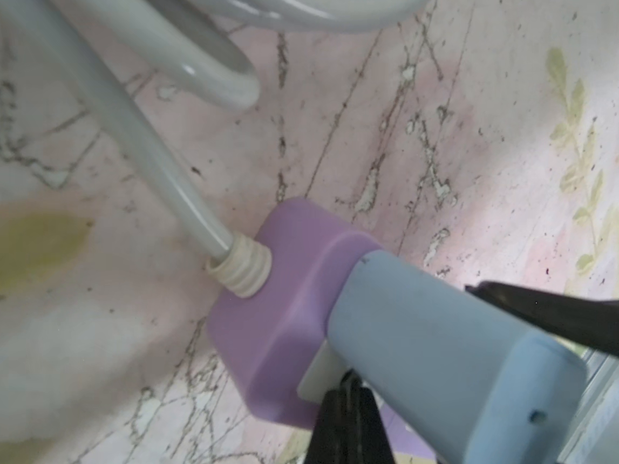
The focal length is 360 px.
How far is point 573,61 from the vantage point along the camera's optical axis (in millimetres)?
162

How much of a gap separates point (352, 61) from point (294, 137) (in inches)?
1.13

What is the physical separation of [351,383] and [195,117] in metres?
0.075

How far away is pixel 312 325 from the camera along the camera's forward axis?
0.095 meters

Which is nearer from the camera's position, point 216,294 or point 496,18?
point 216,294

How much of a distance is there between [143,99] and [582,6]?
0.195m

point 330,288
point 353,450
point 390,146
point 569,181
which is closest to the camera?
point 353,450

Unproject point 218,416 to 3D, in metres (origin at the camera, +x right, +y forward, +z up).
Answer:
(-0.028, 0.121, -0.054)

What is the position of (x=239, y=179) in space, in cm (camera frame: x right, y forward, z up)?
(-1.9, 10.2, 1.4)

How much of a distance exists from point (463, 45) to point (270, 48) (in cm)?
7.7

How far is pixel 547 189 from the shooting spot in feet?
0.595

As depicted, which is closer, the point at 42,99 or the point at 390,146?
the point at 42,99

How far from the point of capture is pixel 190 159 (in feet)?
0.310

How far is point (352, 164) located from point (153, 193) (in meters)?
0.059

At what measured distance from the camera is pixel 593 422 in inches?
12.30

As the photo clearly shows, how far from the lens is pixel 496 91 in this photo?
142 mm

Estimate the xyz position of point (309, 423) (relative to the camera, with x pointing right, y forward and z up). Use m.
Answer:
(0.001, 0.101, -0.048)

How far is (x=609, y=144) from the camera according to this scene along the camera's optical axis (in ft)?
0.666

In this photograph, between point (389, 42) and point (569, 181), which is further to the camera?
point (569, 181)

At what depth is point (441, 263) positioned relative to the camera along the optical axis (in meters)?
0.155

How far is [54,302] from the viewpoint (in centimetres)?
9.0

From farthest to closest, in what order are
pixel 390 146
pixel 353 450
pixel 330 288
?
pixel 390 146 → pixel 330 288 → pixel 353 450

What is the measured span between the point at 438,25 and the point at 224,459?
155 millimetres
